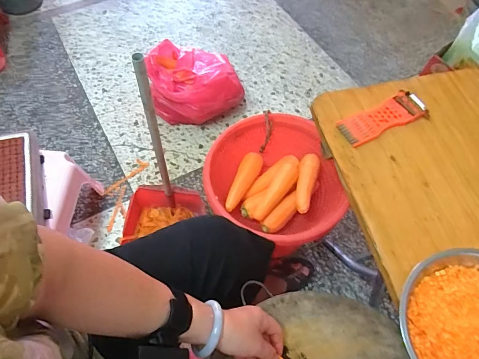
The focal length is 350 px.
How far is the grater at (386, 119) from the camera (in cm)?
63.6
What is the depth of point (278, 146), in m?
0.817
